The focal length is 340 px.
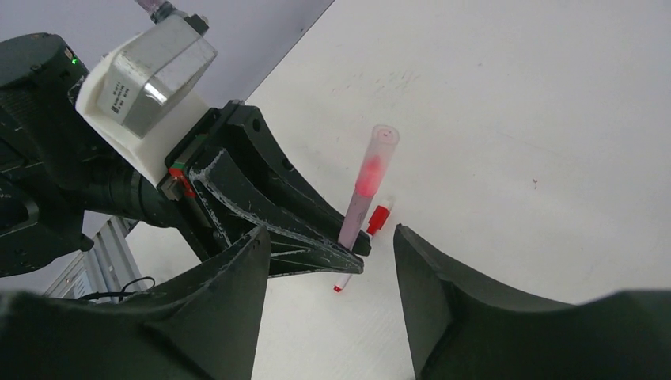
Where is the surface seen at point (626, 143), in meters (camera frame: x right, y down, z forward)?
(0.268, -0.046, 0.312)

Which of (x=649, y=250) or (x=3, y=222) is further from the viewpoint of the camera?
(x=649, y=250)

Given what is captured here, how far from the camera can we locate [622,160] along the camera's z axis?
0.31m

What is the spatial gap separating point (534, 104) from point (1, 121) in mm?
439

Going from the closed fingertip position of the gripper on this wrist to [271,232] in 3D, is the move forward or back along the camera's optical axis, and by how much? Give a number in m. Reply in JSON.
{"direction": "forward", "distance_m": 0.052}

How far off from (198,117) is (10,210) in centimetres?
13.2

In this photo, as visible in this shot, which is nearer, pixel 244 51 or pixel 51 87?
pixel 51 87

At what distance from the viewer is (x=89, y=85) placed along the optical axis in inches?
5.33

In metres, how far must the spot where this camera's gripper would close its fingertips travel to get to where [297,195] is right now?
0.07

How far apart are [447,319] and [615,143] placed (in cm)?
34.2

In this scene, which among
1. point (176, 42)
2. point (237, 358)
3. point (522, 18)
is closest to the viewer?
point (237, 358)

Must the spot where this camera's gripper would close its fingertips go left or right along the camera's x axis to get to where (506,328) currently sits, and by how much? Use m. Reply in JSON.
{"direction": "right", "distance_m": 0.028}

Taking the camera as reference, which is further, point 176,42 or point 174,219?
point 174,219

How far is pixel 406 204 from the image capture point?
1.254 feet

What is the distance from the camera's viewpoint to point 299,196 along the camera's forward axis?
0.22m

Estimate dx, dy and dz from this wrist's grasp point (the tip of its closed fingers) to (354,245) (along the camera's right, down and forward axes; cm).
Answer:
(1.4, 1.7, 7.8)

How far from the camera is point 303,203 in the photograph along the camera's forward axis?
218 mm

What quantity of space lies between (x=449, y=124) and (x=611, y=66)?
16.8cm

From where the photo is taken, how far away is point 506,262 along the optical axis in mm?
311

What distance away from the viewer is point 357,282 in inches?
14.39

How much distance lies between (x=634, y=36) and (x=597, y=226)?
22.0 cm

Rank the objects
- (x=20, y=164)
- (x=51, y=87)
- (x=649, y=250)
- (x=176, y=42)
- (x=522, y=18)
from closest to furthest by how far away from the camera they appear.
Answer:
(x=176, y=42) → (x=51, y=87) → (x=20, y=164) → (x=649, y=250) → (x=522, y=18)

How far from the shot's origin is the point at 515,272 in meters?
0.30

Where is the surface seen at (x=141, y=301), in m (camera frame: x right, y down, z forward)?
(-0.040, 0.022, 0.069)

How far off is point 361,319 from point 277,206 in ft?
0.60

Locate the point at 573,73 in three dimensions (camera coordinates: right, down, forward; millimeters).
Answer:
(257, -130, 366)

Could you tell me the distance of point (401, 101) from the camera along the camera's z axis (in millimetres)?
455
